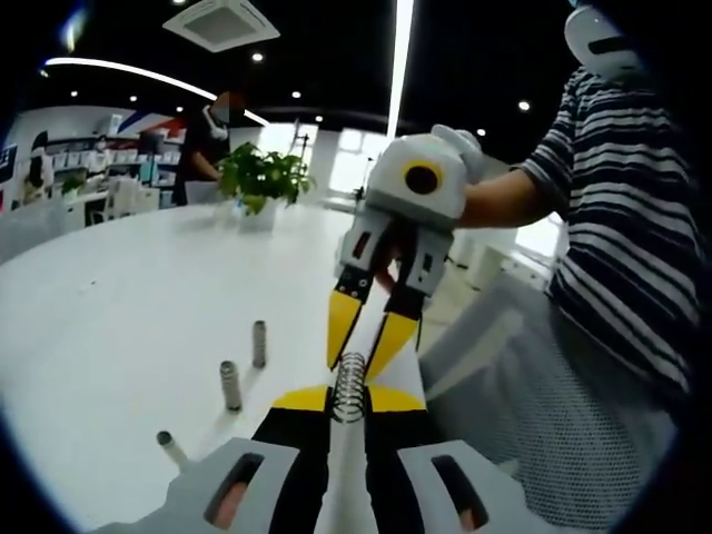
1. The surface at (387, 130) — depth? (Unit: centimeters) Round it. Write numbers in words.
Four hundred thirteen centimetres
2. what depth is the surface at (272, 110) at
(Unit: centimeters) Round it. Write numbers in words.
Three hundred eighty-two centimetres
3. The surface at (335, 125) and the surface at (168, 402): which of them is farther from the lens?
The surface at (335, 125)
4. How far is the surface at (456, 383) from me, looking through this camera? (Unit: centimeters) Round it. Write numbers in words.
Twenty-six centimetres
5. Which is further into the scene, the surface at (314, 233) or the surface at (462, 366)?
The surface at (314, 233)
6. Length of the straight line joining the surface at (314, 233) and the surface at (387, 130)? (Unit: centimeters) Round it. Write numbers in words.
Four hundred thirty centimetres
